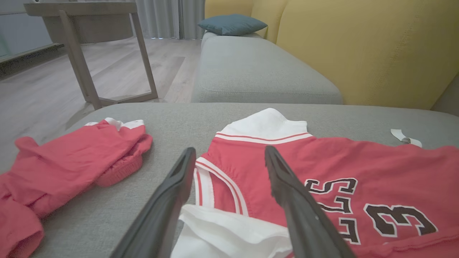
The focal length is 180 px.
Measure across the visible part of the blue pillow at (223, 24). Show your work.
Real span ~ 64.3 cm
Edges: (198, 24), (266, 24)
Span in the image = 266 - 198 = 68 px
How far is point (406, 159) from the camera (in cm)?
25.3
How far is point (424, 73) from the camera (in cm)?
52.1
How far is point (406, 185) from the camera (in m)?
0.223
